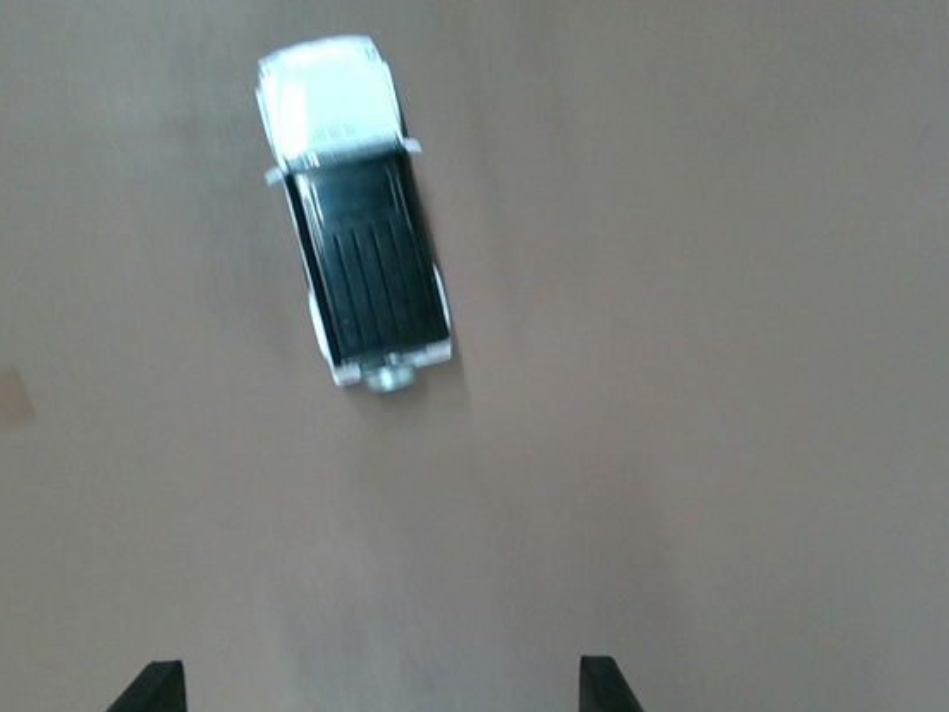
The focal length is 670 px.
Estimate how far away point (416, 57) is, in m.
0.274
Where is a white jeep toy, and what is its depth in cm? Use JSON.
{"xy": [353, 291], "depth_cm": 24.9}
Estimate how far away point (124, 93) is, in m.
0.264
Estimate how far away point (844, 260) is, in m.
0.302
